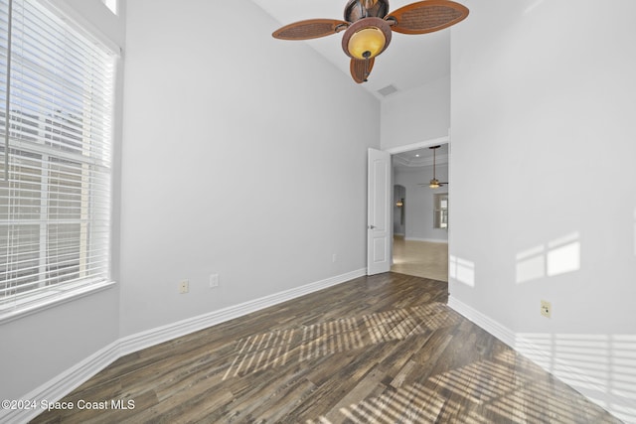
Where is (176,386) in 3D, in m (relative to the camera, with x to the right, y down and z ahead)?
(-0.87, 1.08, 1.46)

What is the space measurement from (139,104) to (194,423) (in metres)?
2.17

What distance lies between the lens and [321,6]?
268cm

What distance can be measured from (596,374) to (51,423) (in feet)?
9.65

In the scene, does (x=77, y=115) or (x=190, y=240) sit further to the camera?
(x=190, y=240)

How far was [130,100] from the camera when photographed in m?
1.82

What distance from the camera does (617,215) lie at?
1302 millimetres

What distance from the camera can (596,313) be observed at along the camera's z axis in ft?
4.57

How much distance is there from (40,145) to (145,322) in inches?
55.1

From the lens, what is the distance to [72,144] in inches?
60.6

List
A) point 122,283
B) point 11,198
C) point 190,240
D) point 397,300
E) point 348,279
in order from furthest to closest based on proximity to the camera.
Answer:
point 348,279
point 397,300
point 190,240
point 122,283
point 11,198

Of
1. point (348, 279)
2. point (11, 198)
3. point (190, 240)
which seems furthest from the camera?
point (348, 279)

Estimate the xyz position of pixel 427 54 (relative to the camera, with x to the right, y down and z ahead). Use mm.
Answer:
(1587, -2283, 3438)

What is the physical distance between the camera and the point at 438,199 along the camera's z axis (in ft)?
33.4

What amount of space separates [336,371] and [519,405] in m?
1.04

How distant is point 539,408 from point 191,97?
10.8ft

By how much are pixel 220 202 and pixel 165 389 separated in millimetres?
1501

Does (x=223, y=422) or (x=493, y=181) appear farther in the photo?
(x=493, y=181)

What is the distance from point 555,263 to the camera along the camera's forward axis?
1642 mm

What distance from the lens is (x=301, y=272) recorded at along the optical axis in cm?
320

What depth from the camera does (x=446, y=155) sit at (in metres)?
8.69

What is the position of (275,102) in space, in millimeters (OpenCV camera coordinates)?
(-517, -1338, 2912)

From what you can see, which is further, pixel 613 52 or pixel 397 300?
pixel 397 300
